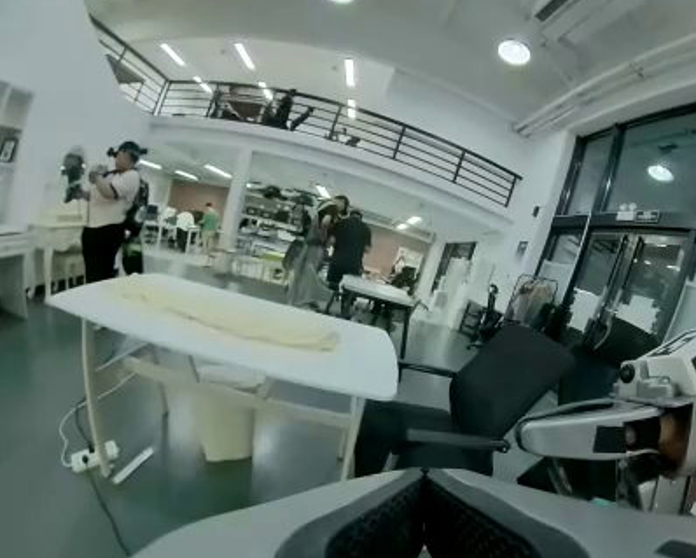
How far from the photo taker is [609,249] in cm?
261.2

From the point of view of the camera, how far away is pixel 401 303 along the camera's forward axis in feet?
7.59

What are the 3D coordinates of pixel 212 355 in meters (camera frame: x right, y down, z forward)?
(-0.350, 0.179, 0.652)

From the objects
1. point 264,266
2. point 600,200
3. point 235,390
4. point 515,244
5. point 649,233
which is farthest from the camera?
point 264,266

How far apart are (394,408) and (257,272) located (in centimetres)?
563.5

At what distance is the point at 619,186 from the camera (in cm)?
275.6

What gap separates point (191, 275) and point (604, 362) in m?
5.57

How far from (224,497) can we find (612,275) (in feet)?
14.29

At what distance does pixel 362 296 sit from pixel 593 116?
16.264 ft

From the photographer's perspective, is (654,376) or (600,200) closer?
(654,376)

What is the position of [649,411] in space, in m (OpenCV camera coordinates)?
(0.195, 0.079, 0.086)

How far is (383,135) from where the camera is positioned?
5232 millimetres

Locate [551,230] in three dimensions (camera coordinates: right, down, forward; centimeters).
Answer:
(362.8, -109.4, 400.5)

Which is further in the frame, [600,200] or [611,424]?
[600,200]

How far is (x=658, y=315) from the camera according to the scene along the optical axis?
1.62 metres

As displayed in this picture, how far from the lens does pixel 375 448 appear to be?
82.3 cm

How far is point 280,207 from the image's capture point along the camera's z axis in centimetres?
564.9

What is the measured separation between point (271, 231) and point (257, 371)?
17.507 feet

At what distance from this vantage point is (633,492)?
0.08 metres

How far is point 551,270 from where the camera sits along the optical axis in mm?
3673

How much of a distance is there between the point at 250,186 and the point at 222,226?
937 mm

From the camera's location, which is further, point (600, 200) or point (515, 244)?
point (515, 244)

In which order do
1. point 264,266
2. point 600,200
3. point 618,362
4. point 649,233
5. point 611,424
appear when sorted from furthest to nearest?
point 264,266 > point 600,200 > point 649,233 > point 618,362 > point 611,424
